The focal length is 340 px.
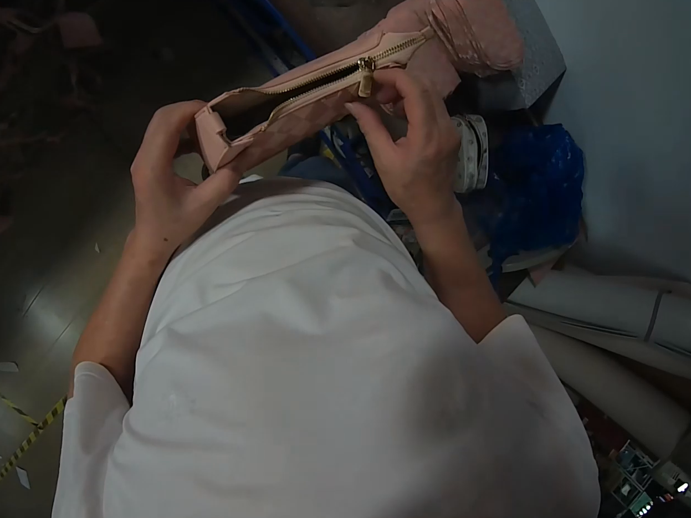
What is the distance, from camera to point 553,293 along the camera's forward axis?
3.778 ft

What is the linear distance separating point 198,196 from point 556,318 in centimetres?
135.5

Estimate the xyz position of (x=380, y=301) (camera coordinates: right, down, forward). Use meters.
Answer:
(0.024, 0.029, 0.231)

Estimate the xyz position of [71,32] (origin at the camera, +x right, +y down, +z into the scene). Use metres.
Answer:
(-0.576, -0.508, 0.429)

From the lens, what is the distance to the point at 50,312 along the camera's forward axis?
111.4 centimetres

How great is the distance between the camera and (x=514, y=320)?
12.50 inches

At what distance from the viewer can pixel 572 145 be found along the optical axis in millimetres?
743

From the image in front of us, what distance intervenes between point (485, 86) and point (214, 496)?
0.998 meters

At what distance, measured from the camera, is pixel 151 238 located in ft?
0.851

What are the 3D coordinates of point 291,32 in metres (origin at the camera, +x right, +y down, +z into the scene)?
(-0.108, -0.523, 0.652)

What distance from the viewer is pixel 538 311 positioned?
117.8 centimetres

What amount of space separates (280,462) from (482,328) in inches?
11.04

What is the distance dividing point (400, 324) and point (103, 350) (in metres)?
0.275

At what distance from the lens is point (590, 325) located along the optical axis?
1116 millimetres

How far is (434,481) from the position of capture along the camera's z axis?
5.30 inches

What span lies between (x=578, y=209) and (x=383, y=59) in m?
0.886

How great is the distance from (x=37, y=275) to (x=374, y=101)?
155.8cm

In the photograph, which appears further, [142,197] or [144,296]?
[144,296]

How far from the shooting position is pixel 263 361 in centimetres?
17.9
